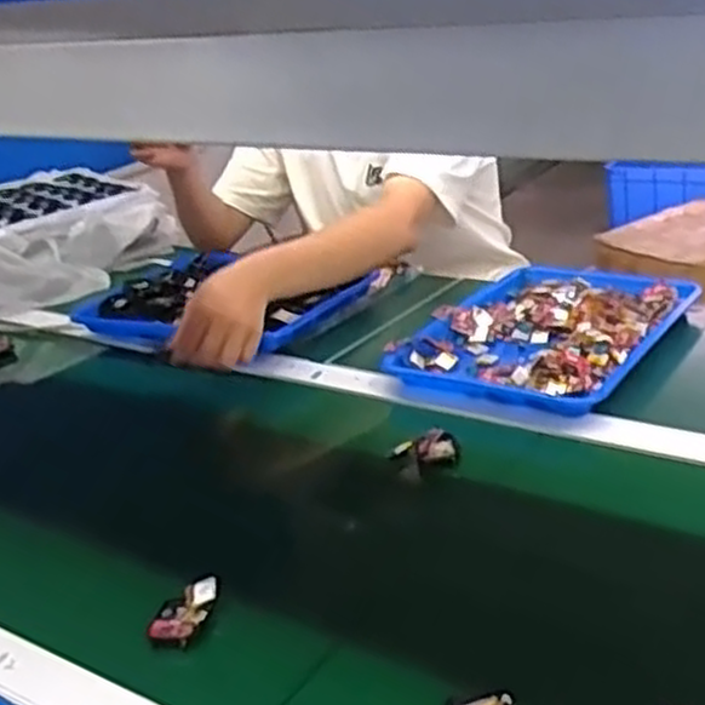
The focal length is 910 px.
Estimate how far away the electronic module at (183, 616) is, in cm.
65.3
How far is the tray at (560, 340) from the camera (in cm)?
100.0
